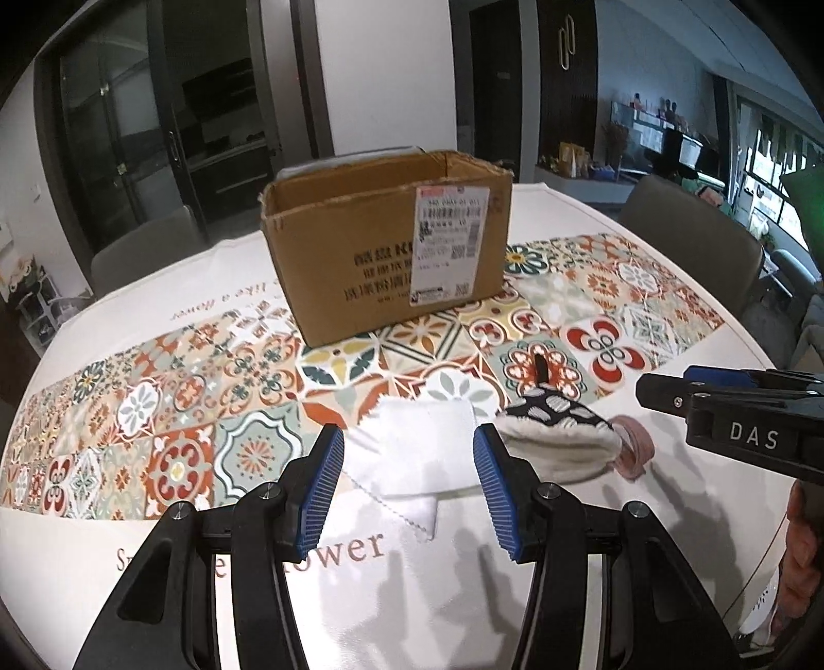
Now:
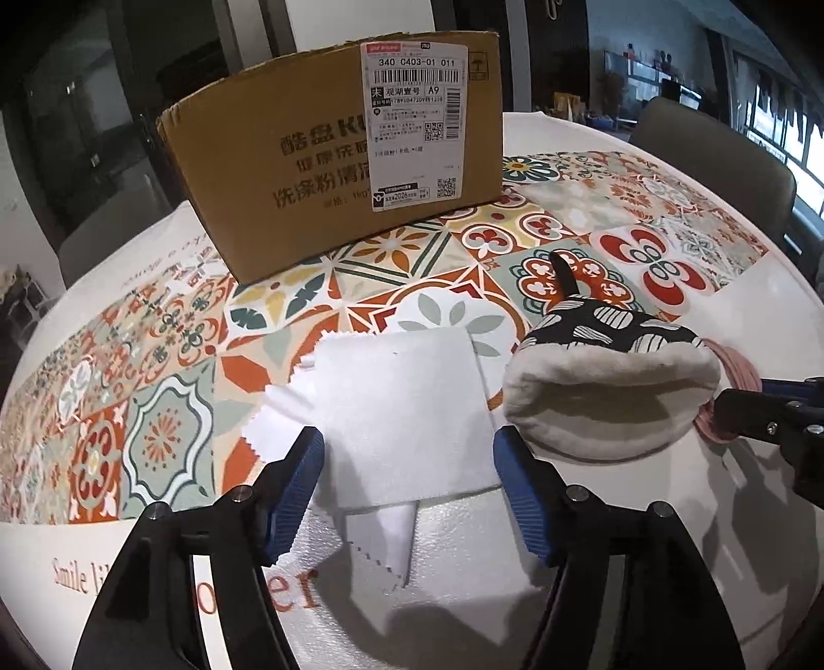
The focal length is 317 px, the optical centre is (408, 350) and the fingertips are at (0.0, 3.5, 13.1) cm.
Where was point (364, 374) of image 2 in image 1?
[411, 426]
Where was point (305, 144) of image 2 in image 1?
[370, 259]
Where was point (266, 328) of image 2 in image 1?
[335, 385]
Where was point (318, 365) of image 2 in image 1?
[381, 417]
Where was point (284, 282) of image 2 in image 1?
[343, 351]
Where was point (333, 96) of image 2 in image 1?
[393, 226]
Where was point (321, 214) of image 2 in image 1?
[375, 306]
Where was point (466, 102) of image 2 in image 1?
[483, 230]
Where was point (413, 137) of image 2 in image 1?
[443, 256]
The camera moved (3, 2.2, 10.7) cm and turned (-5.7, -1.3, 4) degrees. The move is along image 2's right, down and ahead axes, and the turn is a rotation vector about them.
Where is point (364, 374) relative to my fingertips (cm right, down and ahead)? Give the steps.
Match in image 1: (411, 426)
Lens distortion: small
With the camera's turn undone = (411, 426) rotated by (5.7, 1.3, -4) degrees = (422, 393)
Shift in x = 422 - 364 = 58 px
Pixels from centre = 422 - 408 = 14 px
Depth = (focal length × move right - pixels from centre × move ahead) / shift = (317 × 3 - 14 × 10.7) / 58 = (951 - 149.8) / 58 = 801.2 / 58 = 13.8 cm
Right of the camera = (x - centre x) × depth / focal length = (364 - 408) × 13.8 / 317 = -1.9 cm
Down from the camera = (y - centre y) × depth / focal length = (374 - 350) × 13.8 / 317 = 1.0 cm
From the fingertips = (right, down, depth) - fingertips = (-1.9, 1.0, 13.8) - (0.0, 3.5, 13.1) = (-1.9, -2.5, 0.7) cm
Between the fingers? no
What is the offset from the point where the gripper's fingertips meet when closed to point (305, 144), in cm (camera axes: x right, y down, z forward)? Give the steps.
Match in image 1: (370, 259)
Lens distortion: too large to triangulate
Depth by eye ≈ 15.8 cm
Right of the camera ≈ -6.4 cm
Down from the camera ≈ -12.8 cm
From the fingertips = (right, down, depth) - fingertips = (-6.4, -12.8, 15.8) - (0.0, 3.5, 13.1) = (-6.4, -16.3, 2.7) cm
Between the fingers? no
